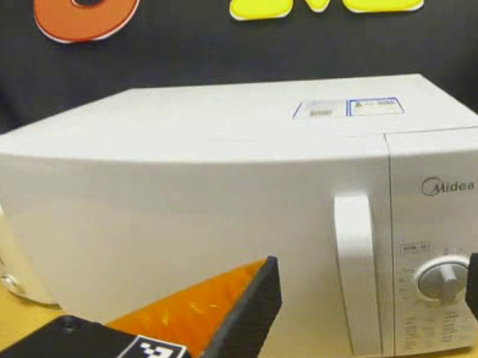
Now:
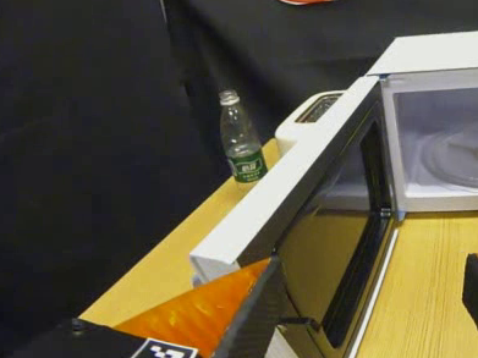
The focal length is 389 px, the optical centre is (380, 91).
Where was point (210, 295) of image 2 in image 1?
on the gripper
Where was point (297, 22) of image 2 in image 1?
[62, 64]
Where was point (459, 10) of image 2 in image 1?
[242, 55]
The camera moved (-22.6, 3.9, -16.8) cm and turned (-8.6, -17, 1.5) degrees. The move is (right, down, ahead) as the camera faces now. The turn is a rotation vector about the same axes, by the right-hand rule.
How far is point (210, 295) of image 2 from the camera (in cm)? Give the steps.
Match in image 1: it moves with the camera, so can't triangulate
Estimated depth ≈ 10.3 cm
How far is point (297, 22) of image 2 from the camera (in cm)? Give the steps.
Match in image 1: (62, 64)
Lens distortion: too large to triangulate
Estimated depth ≈ 84.5 cm
